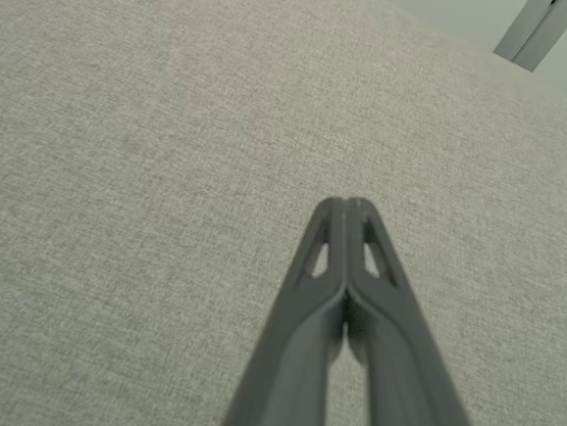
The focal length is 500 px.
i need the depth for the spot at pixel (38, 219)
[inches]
It's about 7.3 inches away.
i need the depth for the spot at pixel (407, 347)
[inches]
It's about 2.8 inches away.
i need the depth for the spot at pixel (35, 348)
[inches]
It's about 6.4 inches away.
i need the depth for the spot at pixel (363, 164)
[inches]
It's about 9.9 inches away.
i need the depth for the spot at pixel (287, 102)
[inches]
It's about 10.5 inches away.
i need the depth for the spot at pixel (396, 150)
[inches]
It's about 10.6 inches away.
